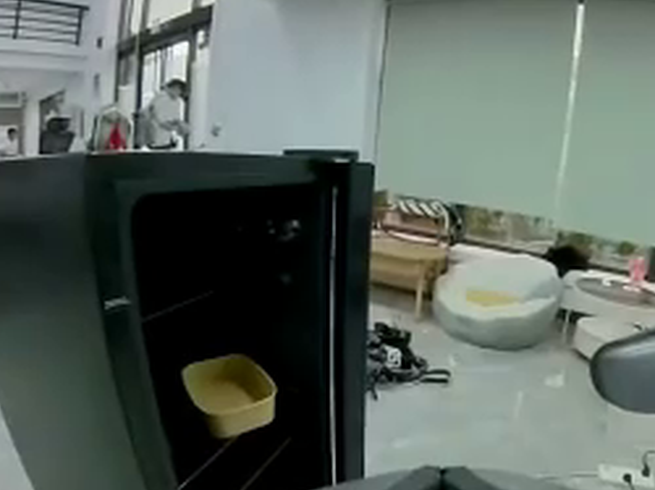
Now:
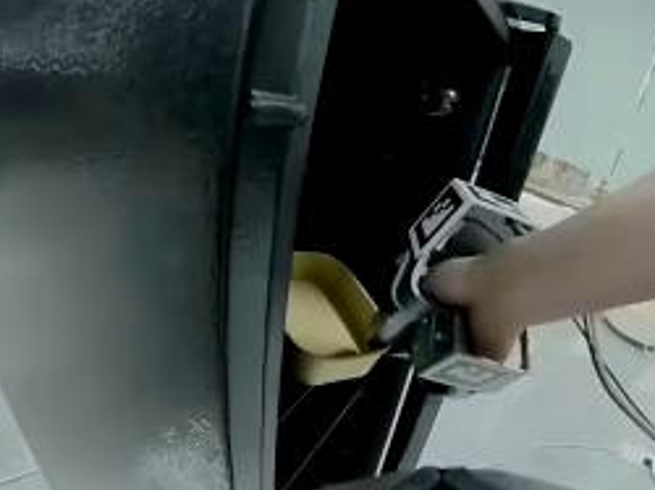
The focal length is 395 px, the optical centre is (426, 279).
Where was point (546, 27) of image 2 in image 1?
[349, 159]
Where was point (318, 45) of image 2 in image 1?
[129, 276]
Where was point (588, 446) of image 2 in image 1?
[565, 476]
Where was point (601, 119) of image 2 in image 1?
[536, 167]
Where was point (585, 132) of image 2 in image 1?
[524, 183]
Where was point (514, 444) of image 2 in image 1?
hidden
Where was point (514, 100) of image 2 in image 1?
[340, 216]
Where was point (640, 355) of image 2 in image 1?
hidden
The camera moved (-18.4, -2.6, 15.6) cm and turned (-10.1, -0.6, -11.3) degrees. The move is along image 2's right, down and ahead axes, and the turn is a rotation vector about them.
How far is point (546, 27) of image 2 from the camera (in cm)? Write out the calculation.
In image 1: (349, 159)
Lens distortion: too large to triangulate
Depth ~ 35.4 cm
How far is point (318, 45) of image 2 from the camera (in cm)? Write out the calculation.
In image 1: (129, 276)
Lens distortion: too large to triangulate
Depth ~ 10.0 cm
